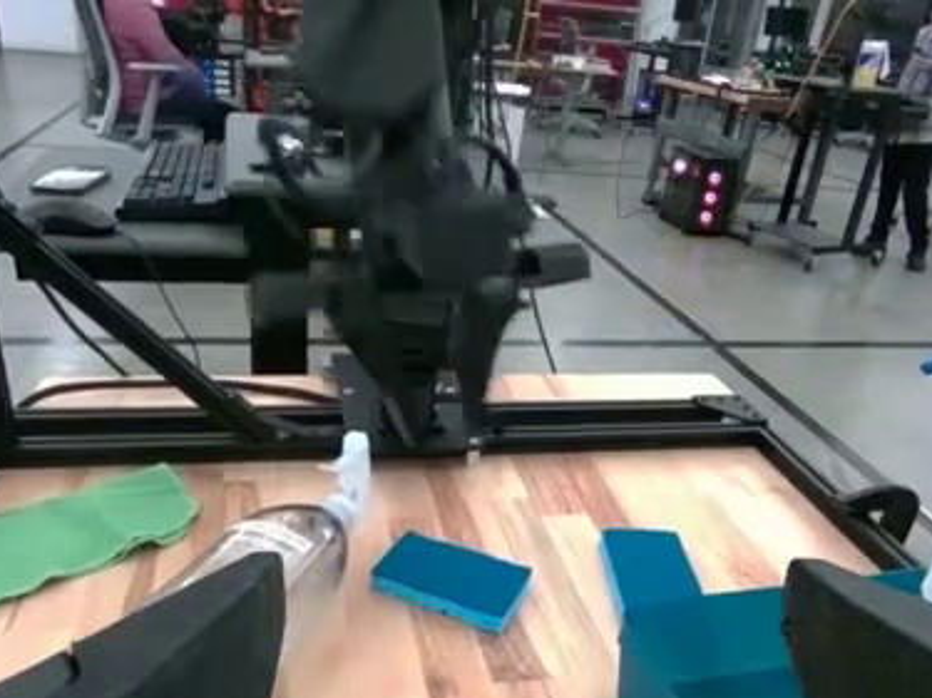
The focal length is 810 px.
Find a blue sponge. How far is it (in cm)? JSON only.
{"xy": [443, 575], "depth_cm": 60.6}
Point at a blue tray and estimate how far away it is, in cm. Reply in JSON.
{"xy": [707, 686], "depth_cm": 54.1}
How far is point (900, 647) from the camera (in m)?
0.08
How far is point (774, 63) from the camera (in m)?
4.91
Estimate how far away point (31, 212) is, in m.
1.11
